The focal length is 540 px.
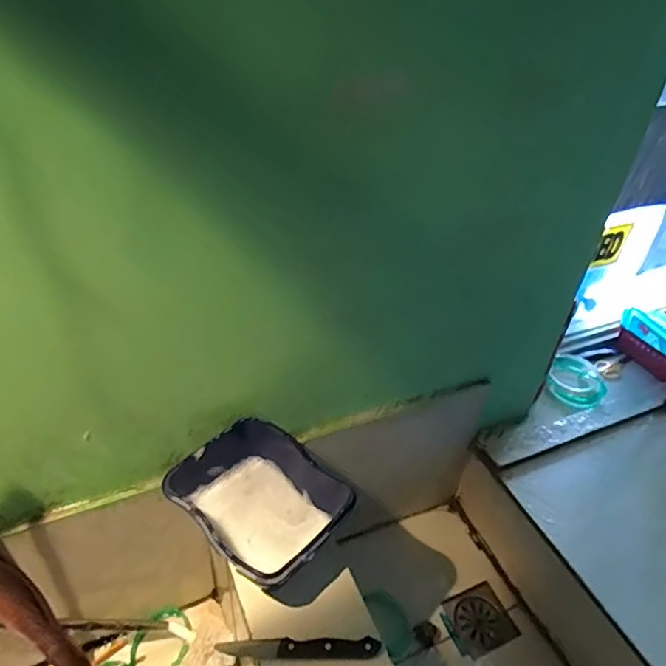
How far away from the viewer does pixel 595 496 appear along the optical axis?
0.975 meters

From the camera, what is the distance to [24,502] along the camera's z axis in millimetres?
689

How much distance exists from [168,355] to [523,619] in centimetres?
84.1

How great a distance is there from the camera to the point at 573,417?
3.674 feet

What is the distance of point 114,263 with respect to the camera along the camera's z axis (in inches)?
21.34

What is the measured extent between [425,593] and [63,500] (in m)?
0.677

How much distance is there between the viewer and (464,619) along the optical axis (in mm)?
1011

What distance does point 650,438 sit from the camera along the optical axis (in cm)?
115.0

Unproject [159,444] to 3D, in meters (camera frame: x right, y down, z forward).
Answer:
(-0.232, 0.150, 0.723)

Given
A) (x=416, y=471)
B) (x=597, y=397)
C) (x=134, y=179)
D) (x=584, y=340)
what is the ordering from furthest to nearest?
1. (x=584, y=340)
2. (x=597, y=397)
3. (x=416, y=471)
4. (x=134, y=179)

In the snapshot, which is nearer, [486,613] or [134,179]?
[134,179]

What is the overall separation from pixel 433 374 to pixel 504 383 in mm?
176

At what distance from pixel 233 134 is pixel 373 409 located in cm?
48.5

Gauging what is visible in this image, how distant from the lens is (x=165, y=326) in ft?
2.027

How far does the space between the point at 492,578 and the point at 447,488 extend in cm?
19.5

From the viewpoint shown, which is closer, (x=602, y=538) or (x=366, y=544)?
(x=602, y=538)

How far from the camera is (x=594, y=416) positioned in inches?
44.52

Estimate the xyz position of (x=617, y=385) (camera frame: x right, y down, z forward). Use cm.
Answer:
(63.2, 11.7, 119.9)

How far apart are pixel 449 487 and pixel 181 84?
96.6 centimetres

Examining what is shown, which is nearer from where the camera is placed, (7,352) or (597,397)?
(7,352)

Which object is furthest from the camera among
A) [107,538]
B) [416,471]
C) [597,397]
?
[597,397]

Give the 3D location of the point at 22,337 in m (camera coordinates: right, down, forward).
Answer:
(-0.319, 0.004, 0.556)

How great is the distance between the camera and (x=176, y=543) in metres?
0.994
